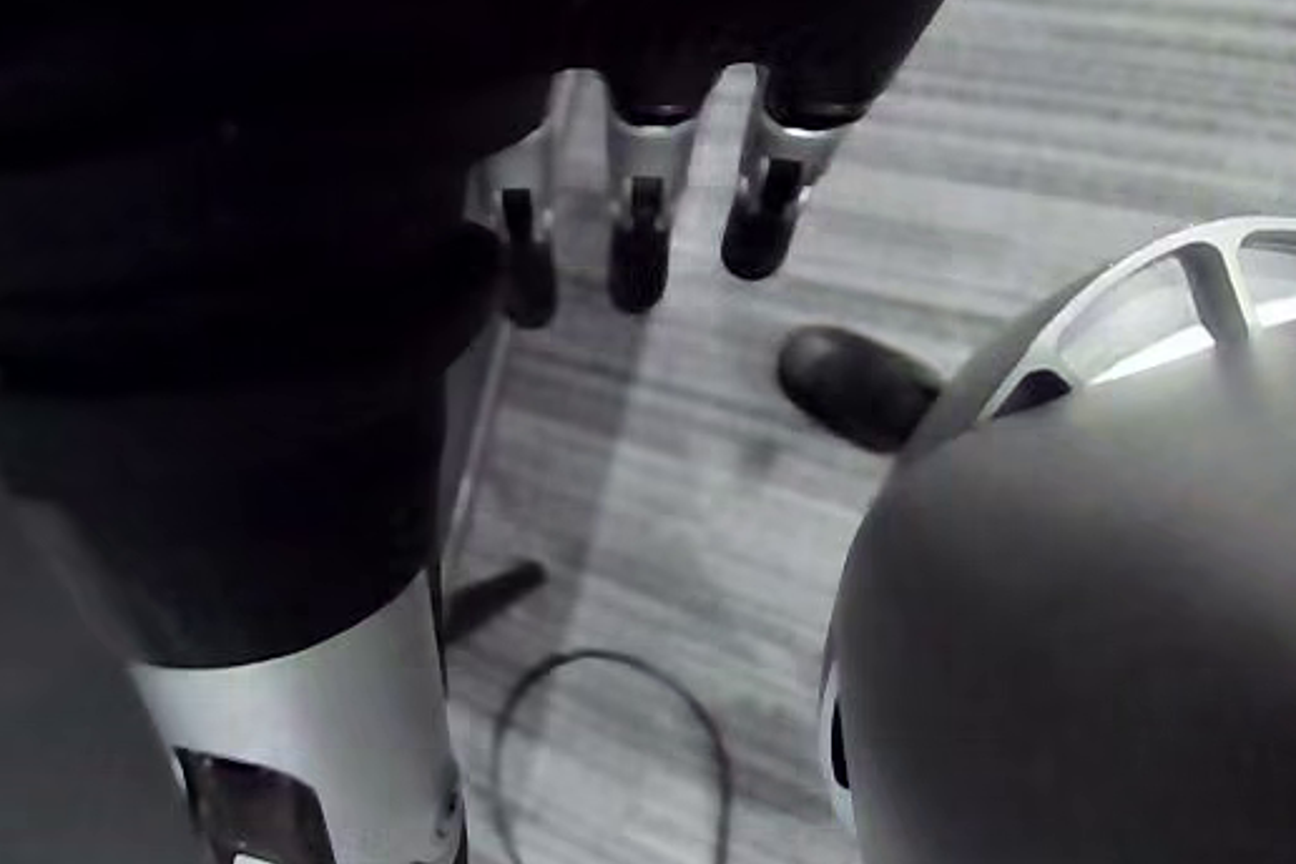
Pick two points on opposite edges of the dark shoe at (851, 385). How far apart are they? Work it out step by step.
True size ≈ 6.9 cm
Edge pixels: (831, 427), (874, 341)
Apparent size = √((874 − 831)² + (427 − 341)²) = 96 px
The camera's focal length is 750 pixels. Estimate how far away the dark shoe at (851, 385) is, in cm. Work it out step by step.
Depth = focal length × true size ÷ apparent size = 750 × 6.9 ÷ 96 = 53.9 cm
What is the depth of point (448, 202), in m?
0.061
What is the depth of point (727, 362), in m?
0.578
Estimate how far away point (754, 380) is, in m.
0.572
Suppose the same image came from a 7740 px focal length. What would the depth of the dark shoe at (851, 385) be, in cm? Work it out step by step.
Depth = focal length × true size ÷ apparent size = 7740 × 6.9 ÷ 96 = 556.3 cm
